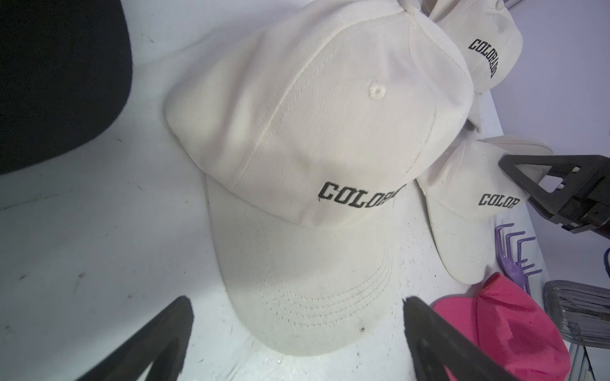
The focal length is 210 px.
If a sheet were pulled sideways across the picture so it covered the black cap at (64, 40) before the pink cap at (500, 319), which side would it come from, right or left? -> Left.
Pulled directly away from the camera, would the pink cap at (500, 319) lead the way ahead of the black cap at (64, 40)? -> Yes.
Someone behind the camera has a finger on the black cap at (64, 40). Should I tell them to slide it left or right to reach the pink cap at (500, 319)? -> Right.
